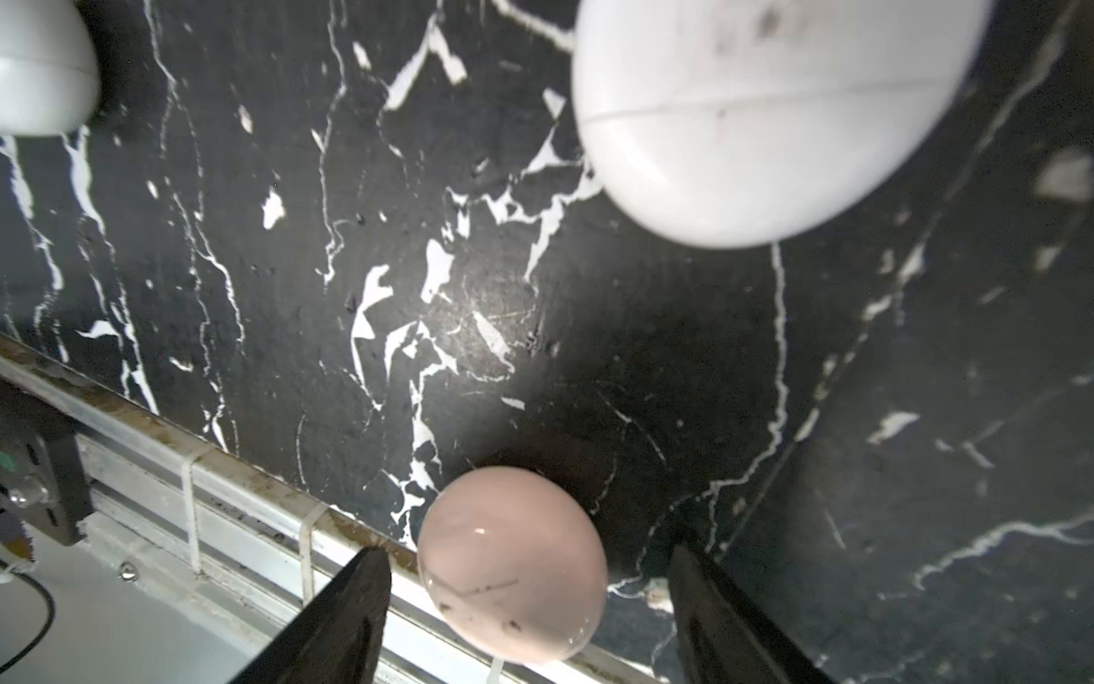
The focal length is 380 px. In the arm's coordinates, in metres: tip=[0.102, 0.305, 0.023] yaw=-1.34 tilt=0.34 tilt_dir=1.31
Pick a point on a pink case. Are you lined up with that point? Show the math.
Pink case: pixel (512, 561)
Spot straight below the gripper: (532, 564)
Gap right in the image: about -0.003 m
Gap up in the image: about 0.007 m
Image right, in the arm's axes = (cos(yaw), sin(yaw)) = (cos(-1.34), sin(-1.34)) = (0.229, -0.973)
Image up, in the arm's axes = (-sin(yaw), cos(yaw)) = (0.973, 0.229)
Move = gap right * image right + gap up * image up = -0.003 * (0.229, -0.973) + 0.007 * (0.973, 0.229) = (0.006, 0.005) m
Goal = tip + move = (0.102, 0.305) + (0.006, 0.005) = (0.108, 0.310) m
Distance to move = sqrt(0.006^2 + 0.005^2) = 0.008 m
Lined up (within 0.02 m)? 0.008 < 0.02, so yes
